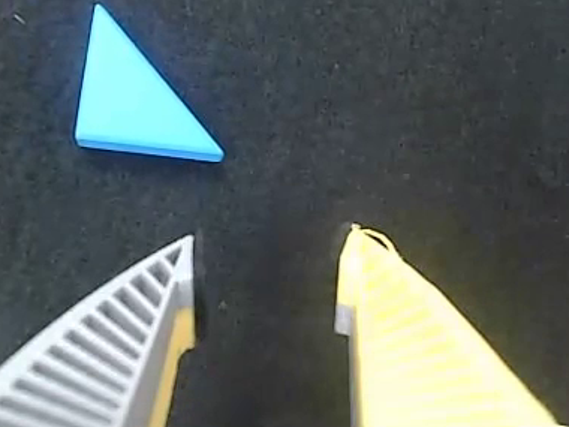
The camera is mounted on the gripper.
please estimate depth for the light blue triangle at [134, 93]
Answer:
0.154 meters
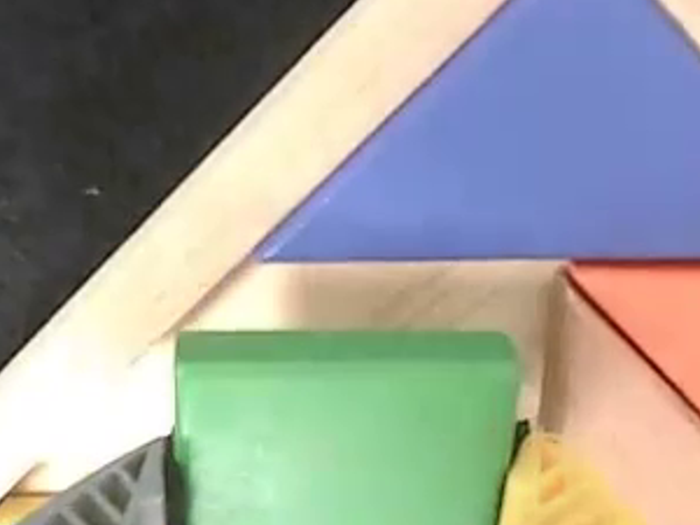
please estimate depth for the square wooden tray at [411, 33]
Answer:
0.111 meters
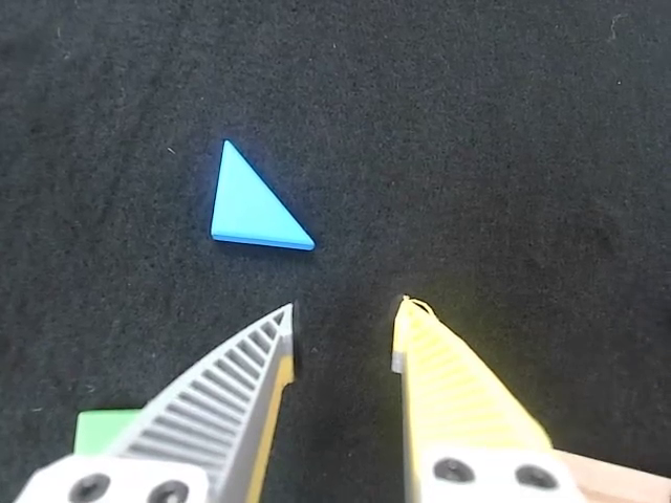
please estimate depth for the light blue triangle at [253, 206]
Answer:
0.158 meters
